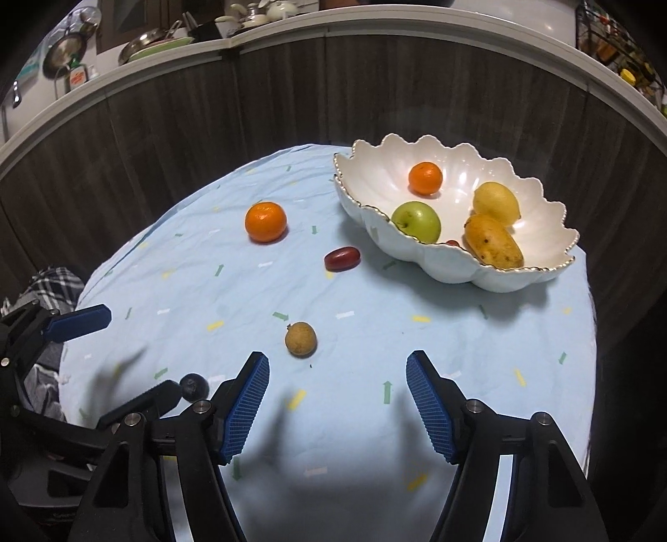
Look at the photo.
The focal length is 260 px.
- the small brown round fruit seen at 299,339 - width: 0.9 inches.
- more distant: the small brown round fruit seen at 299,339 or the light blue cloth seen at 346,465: The small brown round fruit.
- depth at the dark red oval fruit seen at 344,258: 9.1 inches.
